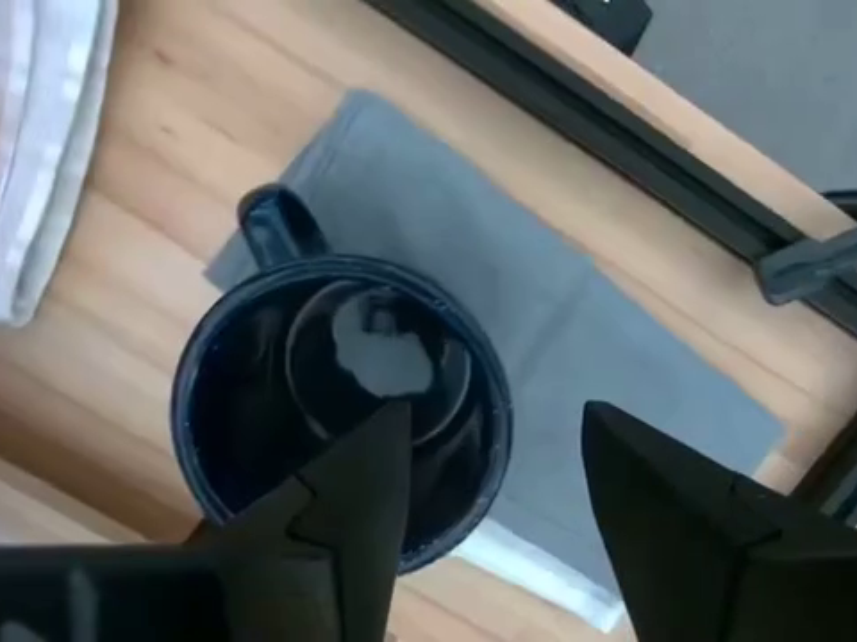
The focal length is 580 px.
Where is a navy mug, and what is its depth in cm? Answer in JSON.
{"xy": [341, 409], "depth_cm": 23.0}
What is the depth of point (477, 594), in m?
0.288
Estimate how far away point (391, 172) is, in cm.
23.5
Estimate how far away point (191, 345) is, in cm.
16.7
